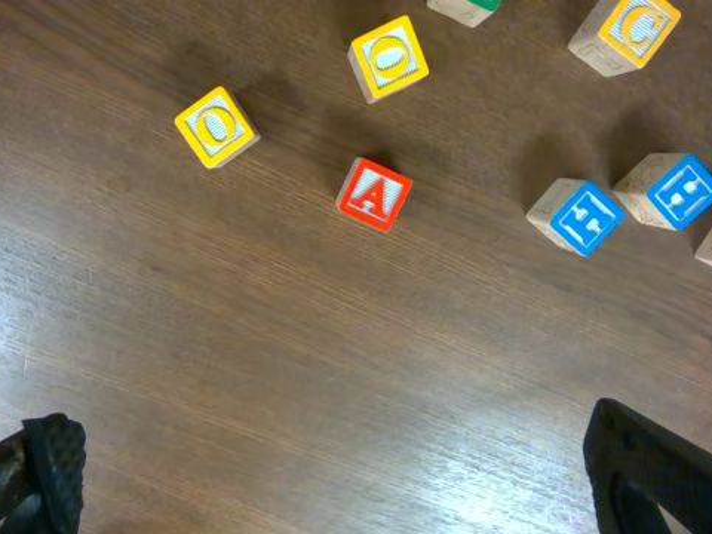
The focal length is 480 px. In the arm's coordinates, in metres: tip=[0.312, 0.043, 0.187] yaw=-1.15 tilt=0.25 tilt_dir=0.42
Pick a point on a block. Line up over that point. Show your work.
Block: at (386, 57)
Going straight down, the gripper lands at: (317, 256)
Offset right in the picture: about 0.033 m
Offset up in the picture: about 0.106 m
Picture right, in the arm's axes = (cos(yaw), sin(yaw)) = (cos(-1.15), sin(-1.15)) = (0.408, -0.913)
Picture up, in the arm's axes = (-sin(yaw), cos(yaw)) = (0.913, 0.408)
Move = offset right * picture right + offset up * picture up = 0.033 * (0.408, -0.913) + 0.106 * (0.913, 0.408) = (0.110, 0.013) m
Goal = tip + move = (0.312, 0.043) + (0.110, 0.013) = (0.422, 0.056) m
Length of the move = sqrt(0.110^2 + 0.013^2) = 0.111 m
Lined up before the move (within 0.02 m)? 0.111 >= 0.02, so no
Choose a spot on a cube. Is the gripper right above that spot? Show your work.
Cube: at (623, 31)
Going straight down, the gripper lands at: (317, 256)
Offset right in the picture: about 0.149 m
Offset up in the picture: about 0.120 m
Picture right, in the arm's axes = (cos(yaw), sin(yaw)) = (cos(-1.15), sin(-1.15)) = (0.408, -0.913)
Picture up, in the arm's axes = (-sin(yaw), cos(yaw)) = (0.913, 0.408)
Move = offset right * picture right + offset up * picture up = 0.149 * (0.408, -0.913) + 0.120 * (0.913, 0.408) = (0.170, -0.087) m
Goal = tip + move = (0.312, 0.043) + (0.170, -0.087) = (0.482, -0.044) m
Length of the move = sqrt(0.170^2 + (-0.087)^2) = 0.191 m
Lined up (within 0.02 m)? 0.191 >= 0.02, so no
